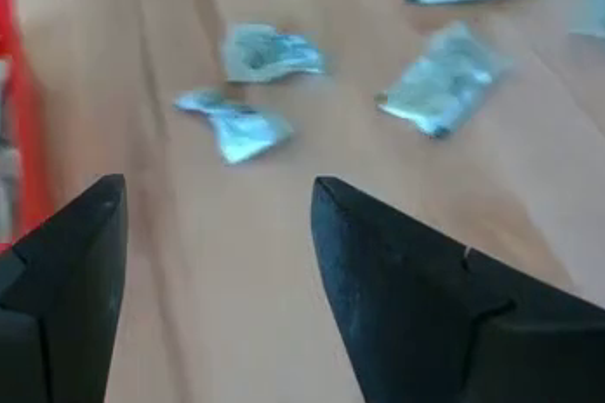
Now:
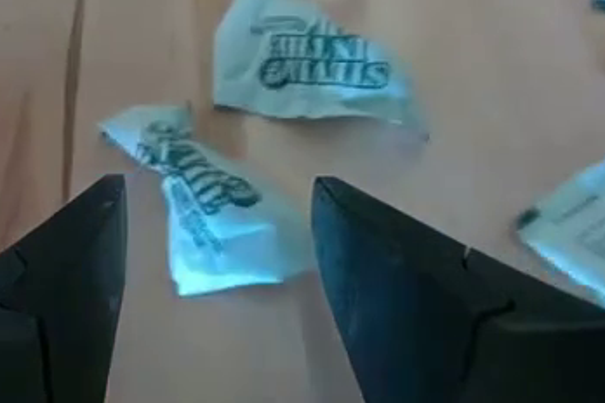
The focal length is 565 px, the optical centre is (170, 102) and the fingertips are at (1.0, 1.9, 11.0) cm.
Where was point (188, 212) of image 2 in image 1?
[225, 123]
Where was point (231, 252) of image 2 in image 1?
[249, 135]
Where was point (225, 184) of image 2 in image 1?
[240, 108]
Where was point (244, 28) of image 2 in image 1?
[236, 43]
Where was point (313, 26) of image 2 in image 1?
[271, 35]
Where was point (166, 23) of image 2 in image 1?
[194, 48]
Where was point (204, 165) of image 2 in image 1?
[229, 102]
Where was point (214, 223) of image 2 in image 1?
[238, 122]
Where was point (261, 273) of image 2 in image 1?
[265, 140]
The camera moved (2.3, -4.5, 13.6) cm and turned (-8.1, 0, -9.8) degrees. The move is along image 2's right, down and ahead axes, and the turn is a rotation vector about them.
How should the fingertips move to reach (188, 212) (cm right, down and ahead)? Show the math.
In image 1: (225, 123)
Lens distortion: small
Corrected for the turn = (225, 123) rotated by (8.1, 0, 9.8) degrees = (228, 52)
Disparity in y = 52 - 212 = -160 px
Pixels from centre = 52 - 102 = -50 px
Depth = (focal length × move down - pixels from centre × move ahead) / disparity = (565 × (-4.5) - (-50) × 13.6) / (-160) = (-2542.5 - (-680)) / (-160) = -1862.5 / (-160) = 11.6 cm
Right of the camera = (x - centre x) × depth / focal length = (188 - 170) × 11.6 / 565 = 0.4 cm
Down from the camera = (y - centre y) × depth / focal length = (212 - 102) × 11.6 / 565 = 2.3 cm
Offset = (right, down, depth) - fingertips = (0.4, 2.3, 11.6) - (1.0, 1.9, 11.0) = (-0.6, 0.4, 0.6) cm
Between the fingers? yes
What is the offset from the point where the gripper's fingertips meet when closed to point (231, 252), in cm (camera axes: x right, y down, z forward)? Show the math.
In image 1: (249, 135)
Lens distortion: small
Corrected for the turn = (249, 135) rotated by (8.1, 0, 9.8) degrees = (249, 68)
Disparity in y = 68 - 252 = -184 px
Pixels from centre = 68 - 102 = -34 px
Depth = (focal length × move down - pixels from centre × move ahead) / disparity = (565 × (-4.5) - (-34) × 13.6) / (-184) = (-2542.5 - (-462.4)) / (-184) = -2080.1 / (-184) = 11.3 cm
Right of the camera = (x - centre x) × depth / focal length = (231 - 170) × 11.3 / 565 = 1.2 cm
Down from the camera = (y - centre y) × depth / focal length = (252 - 102) × 11.3 / 565 = 3.0 cm
Offset = (right, down, depth) - fingertips = (1.2, 3.0, 11.3) - (1.0, 1.9, 11.0) = (0.2, 1.1, 0.3) cm
Between the fingers? maybe
